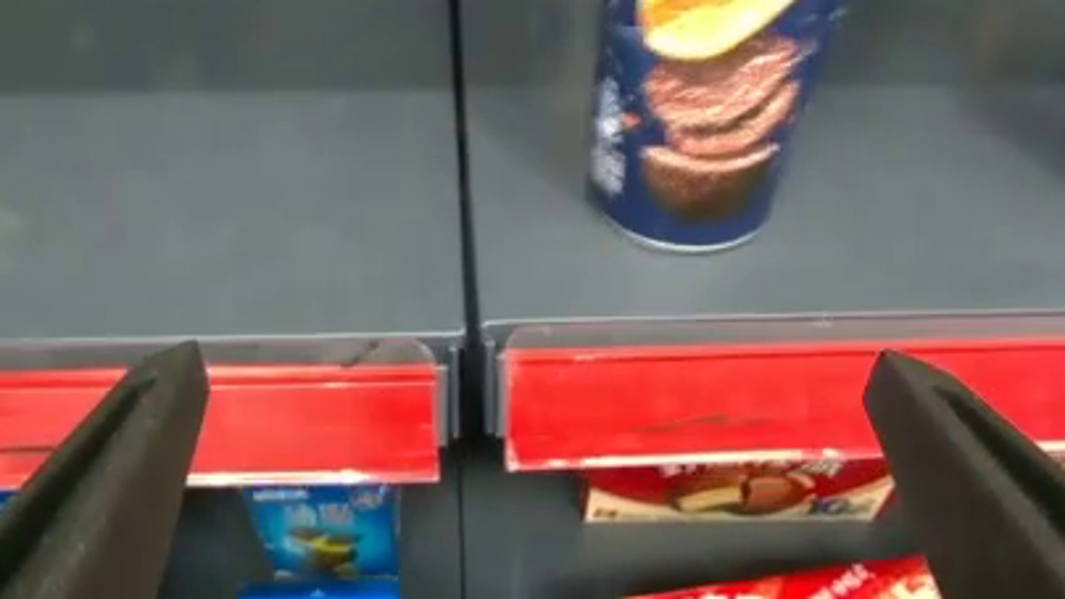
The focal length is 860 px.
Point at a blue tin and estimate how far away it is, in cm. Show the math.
Pixel: (322, 523)
Edge pixels: (257, 530), (396, 530)
Apparent span = 396 - 257 = 139 px
Real span ≈ 10.0 cm
Depth = focal length × real span / apparent span = 860 × 10.0 / 139 = 61.9 cm
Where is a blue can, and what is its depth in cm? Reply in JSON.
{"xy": [723, 1], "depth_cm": 23.1}
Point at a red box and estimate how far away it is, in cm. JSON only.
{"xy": [834, 489], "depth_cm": 66.4}
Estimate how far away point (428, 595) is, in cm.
65.3
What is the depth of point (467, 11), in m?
0.392
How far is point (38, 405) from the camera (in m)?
0.268
